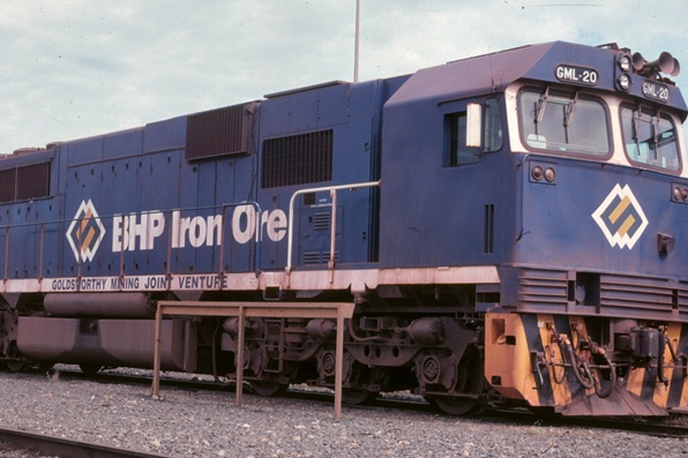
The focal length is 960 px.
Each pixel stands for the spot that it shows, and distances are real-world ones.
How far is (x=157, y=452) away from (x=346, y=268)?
4.43 m

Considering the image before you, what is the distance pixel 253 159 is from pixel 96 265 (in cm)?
404

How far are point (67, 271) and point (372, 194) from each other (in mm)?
7267

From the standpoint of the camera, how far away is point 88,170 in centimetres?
1678

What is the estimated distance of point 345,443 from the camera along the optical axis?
8393mm

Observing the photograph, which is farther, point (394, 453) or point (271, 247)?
point (271, 247)

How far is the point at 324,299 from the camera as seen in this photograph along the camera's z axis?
12.2m

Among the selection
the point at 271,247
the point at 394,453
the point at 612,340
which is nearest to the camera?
the point at 394,453

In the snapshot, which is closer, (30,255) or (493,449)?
(493,449)

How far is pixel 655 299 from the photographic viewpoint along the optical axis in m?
10.6

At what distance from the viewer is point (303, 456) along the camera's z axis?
7.77 metres

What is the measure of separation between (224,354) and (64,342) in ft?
11.6

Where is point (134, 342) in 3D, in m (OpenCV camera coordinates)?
(-3.17, 1.71, 14.49)

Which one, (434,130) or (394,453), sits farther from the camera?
(434,130)

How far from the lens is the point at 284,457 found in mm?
7700

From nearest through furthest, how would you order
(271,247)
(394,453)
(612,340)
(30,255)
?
(394,453), (612,340), (271,247), (30,255)

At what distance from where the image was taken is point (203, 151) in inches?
565

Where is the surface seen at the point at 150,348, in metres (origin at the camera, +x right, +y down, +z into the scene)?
(-2.84, 1.77, 14.07)

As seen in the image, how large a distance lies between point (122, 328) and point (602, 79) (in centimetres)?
819

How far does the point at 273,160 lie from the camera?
43.6 feet

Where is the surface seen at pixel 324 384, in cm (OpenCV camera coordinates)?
(-23, 189, 1169)

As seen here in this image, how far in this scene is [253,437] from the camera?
866cm

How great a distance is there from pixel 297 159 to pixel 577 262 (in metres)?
4.37
